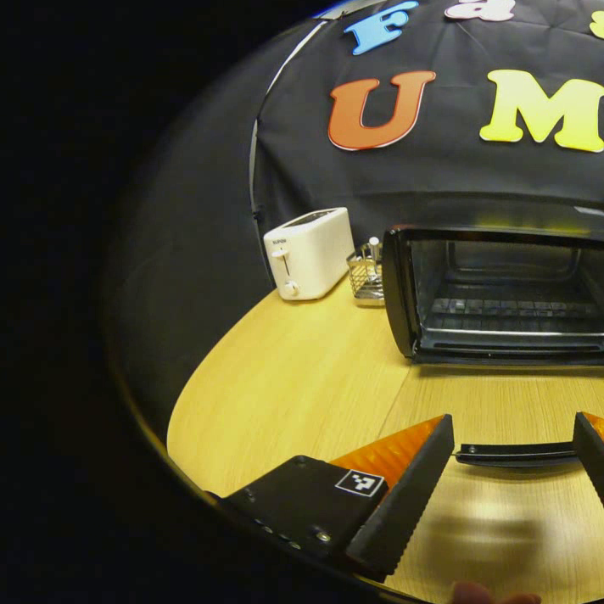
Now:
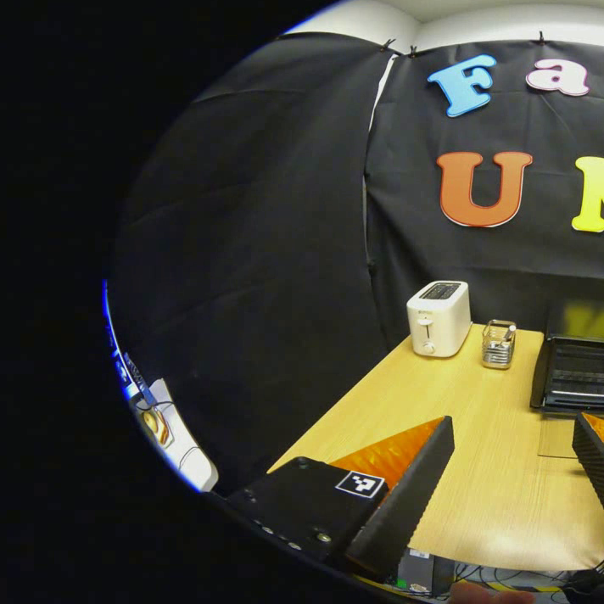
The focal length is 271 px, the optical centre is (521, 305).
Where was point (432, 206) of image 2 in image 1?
[320, 137]
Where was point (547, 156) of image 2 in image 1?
[455, 72]
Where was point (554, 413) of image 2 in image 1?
[436, 365]
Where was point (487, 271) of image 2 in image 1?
[377, 196]
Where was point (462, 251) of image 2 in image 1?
[349, 178]
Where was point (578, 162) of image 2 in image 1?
[491, 74]
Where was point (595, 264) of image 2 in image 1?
[509, 177]
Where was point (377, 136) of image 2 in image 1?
[279, 87]
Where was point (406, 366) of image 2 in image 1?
[268, 317]
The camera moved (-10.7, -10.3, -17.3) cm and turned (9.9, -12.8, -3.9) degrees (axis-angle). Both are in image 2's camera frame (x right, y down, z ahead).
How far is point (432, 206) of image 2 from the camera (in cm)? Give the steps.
In image 1: (320, 137)
Lens distortion: too large to triangulate
Estimated depth ≈ 82.3 cm
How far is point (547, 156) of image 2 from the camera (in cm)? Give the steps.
In image 1: (455, 72)
Lens distortion: too large to triangulate
Estimated depth ≈ 78.2 cm
